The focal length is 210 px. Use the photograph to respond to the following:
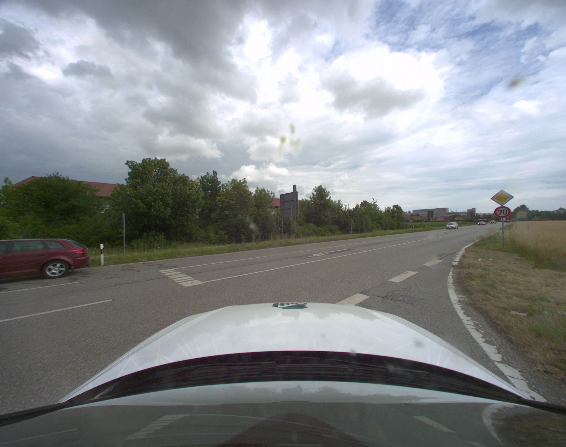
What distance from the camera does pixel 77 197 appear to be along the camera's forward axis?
796 inches

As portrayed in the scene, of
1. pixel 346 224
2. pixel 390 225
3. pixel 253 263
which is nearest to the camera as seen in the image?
pixel 253 263

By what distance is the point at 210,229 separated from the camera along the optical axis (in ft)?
79.6

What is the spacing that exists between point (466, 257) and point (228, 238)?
1978 centimetres

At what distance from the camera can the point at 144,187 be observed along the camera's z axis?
17318 millimetres

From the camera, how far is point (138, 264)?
1022cm

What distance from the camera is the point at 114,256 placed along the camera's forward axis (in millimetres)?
8660

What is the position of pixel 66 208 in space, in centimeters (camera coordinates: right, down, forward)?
(-2049, -122, 1971)

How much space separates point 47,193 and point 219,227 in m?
15.8

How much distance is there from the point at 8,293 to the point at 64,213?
20582 mm

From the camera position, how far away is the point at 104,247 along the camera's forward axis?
329 inches

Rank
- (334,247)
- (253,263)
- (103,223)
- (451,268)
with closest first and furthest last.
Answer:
(451,268) < (253,263) < (334,247) < (103,223)

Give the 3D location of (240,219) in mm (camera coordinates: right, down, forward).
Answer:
(-5187, -316, 23773)

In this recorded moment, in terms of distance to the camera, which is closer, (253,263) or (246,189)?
(253,263)

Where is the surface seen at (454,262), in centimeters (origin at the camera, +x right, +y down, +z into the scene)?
(626, 147, 794)

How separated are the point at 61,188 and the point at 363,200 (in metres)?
56.0

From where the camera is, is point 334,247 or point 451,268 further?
point 334,247

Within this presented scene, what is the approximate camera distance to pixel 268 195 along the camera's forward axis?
111ft

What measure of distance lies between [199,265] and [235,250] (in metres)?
5.46

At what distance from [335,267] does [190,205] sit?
55.3 feet

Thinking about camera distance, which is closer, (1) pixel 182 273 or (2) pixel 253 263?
(1) pixel 182 273

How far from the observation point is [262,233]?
2520 centimetres

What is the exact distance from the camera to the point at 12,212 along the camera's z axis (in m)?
20.3
